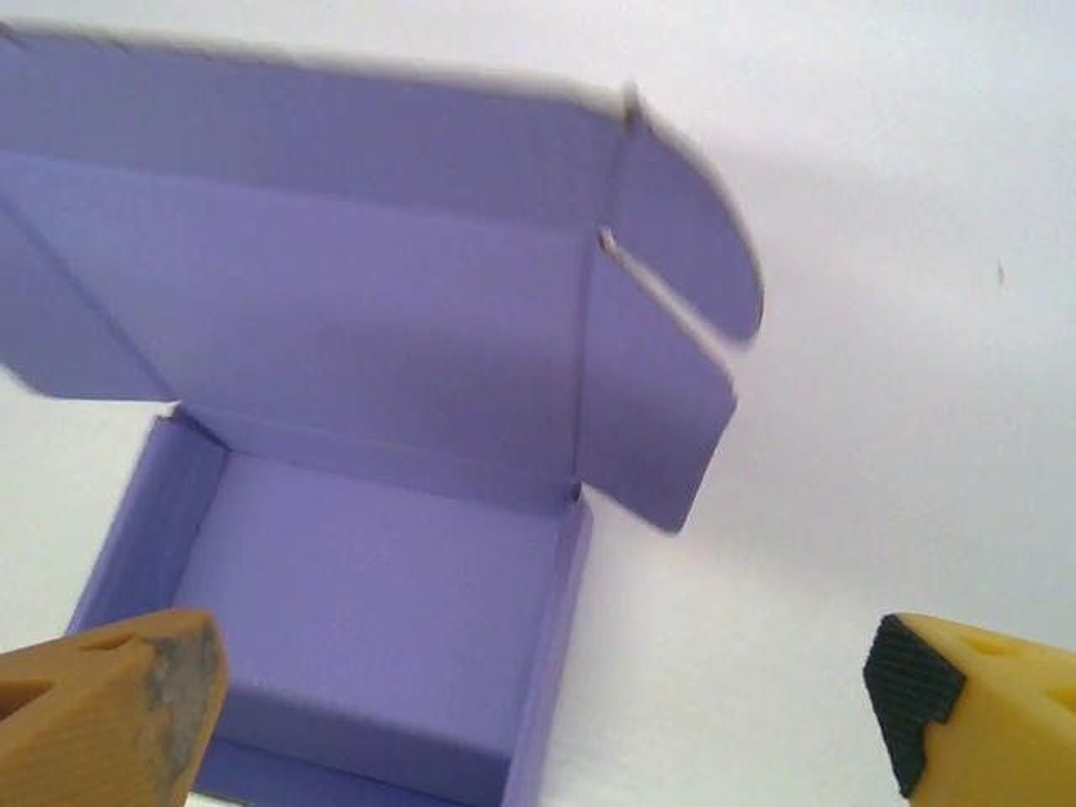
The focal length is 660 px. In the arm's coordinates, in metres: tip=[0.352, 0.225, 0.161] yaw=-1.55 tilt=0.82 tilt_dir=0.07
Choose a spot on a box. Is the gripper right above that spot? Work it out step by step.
Box: at (345, 264)
Going straight down, the gripper lands at: (573, 653)
Gap right in the image ~ -0.042 m
Gap up in the image ~ 0.077 m
Image right, in the arm's axes = (cos(yaw), sin(yaw)) = (cos(-1.55), sin(-1.55)) = (0.021, -1.000)
Image up, in the arm's axes = (-sin(yaw), cos(yaw)) = (1.000, 0.021)
Move = gap right * image right + gap up * image up = -0.042 * (0.021, -1.000) + 0.077 * (1.000, 0.021) = (0.076, 0.044) m
Target = tip + move = (0.352, 0.225) + (0.076, 0.044) = (0.428, 0.269) m
Length of the move = sqrt(0.076**2 + 0.044**2) = 0.088 m
Lined up (within 0.02 m)? 0.088 >= 0.02, so no
